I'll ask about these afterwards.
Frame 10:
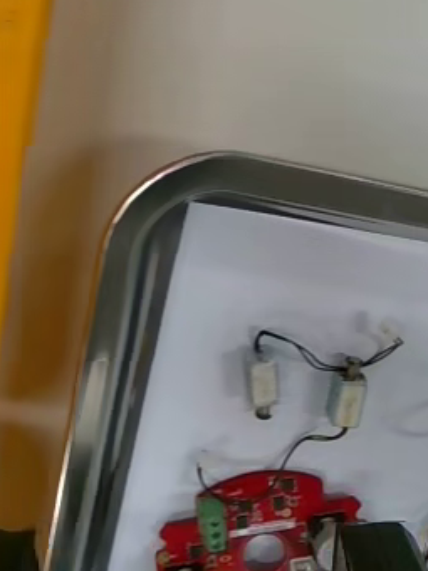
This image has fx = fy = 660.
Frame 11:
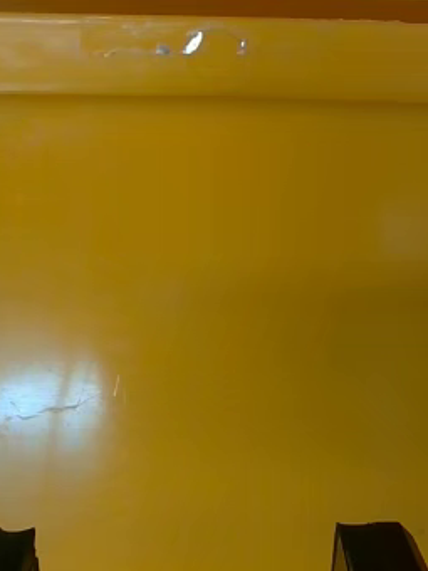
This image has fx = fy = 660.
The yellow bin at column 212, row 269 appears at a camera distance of 214 millimeters.
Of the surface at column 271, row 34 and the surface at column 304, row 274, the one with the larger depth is the surface at column 304, row 274.
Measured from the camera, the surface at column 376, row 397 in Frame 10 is 275 millimeters away.
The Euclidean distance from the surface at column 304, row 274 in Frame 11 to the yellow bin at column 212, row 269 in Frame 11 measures 30 millimeters.
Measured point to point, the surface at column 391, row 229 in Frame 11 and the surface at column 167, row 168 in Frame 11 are 74 millimeters apart.
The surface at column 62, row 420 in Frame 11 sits 238 millimeters from the camera.
